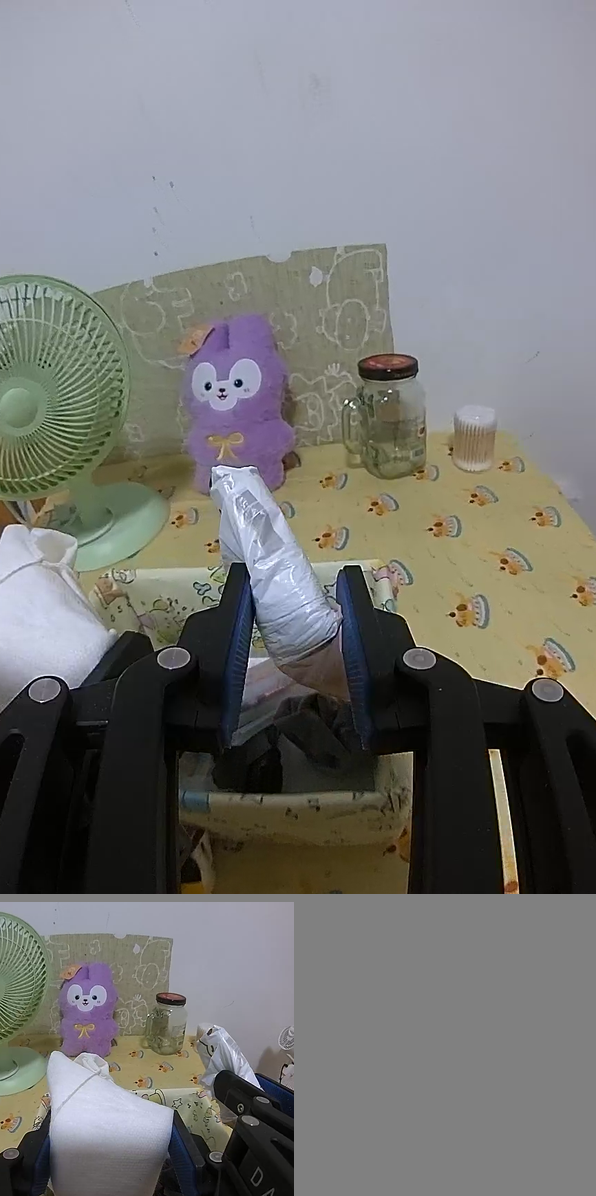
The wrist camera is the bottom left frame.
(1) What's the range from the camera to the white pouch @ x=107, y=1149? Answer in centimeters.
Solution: The white pouch @ x=107, y=1149 appears at a camera distance of 8 cm.
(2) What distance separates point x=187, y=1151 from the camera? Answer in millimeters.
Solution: The camera sees point x=187, y=1151 at a depth of 79 mm.
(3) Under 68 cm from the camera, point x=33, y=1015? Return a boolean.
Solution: True
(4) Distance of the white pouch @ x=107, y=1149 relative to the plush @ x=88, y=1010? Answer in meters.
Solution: The estimated distance from the white pouch @ x=107, y=1149 to the plush @ x=88, y=1010 is 0.42 m.
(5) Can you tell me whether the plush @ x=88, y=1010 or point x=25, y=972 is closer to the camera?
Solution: Between the plush @ x=88, y=1010 and point x=25, y=972, the one that comes first in depth is point x=25, y=972.
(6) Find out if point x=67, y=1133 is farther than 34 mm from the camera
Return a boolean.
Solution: True
